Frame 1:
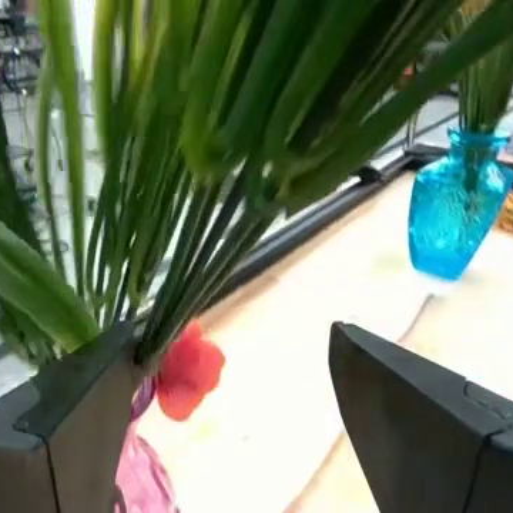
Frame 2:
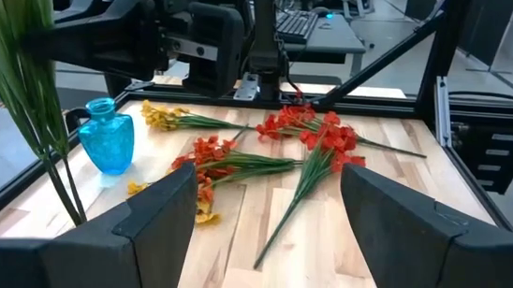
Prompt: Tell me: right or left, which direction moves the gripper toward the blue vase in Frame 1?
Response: right

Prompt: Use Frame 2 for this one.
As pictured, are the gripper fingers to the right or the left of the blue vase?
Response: right

